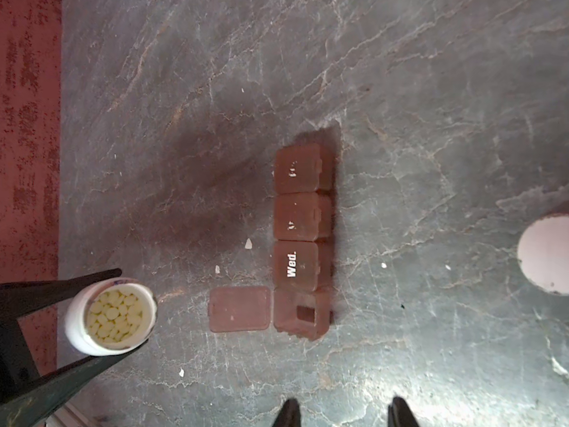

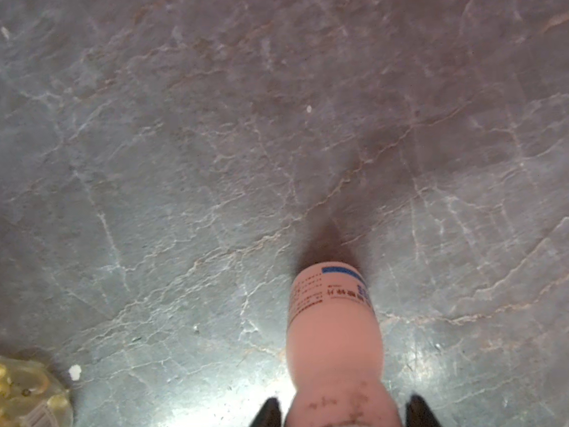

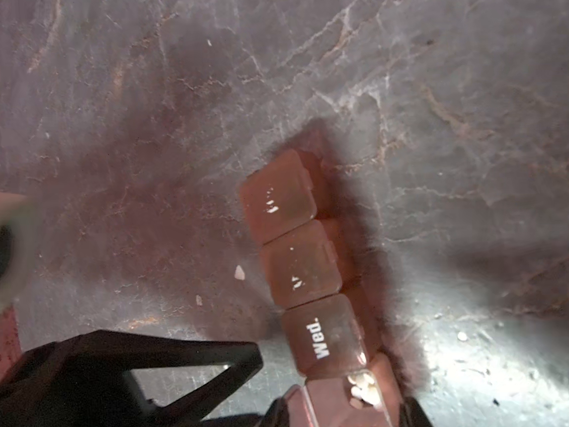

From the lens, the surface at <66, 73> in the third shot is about 33.1 cm away.
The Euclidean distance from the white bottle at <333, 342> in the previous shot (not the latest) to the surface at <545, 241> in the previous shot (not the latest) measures 11.3 cm.
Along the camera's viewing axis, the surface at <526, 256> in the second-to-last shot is 13.7 cm out.
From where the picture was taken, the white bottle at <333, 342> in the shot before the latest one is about 9.9 cm away.
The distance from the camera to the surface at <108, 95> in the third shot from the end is 51.1 cm.
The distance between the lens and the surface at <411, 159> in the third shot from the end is 18.3 cm.
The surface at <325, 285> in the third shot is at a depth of 13.1 cm.
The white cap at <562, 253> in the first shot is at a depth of 12.1 cm.
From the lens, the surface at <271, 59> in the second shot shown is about 13.4 cm away.
